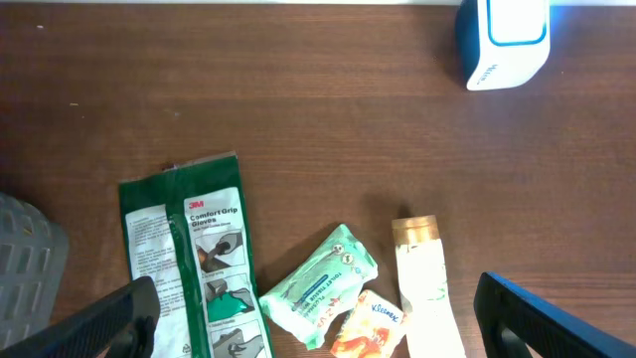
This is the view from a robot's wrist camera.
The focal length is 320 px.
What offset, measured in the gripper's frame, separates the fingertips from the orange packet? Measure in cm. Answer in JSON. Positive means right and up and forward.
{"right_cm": 5.2, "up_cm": -21.2, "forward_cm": 15.0}
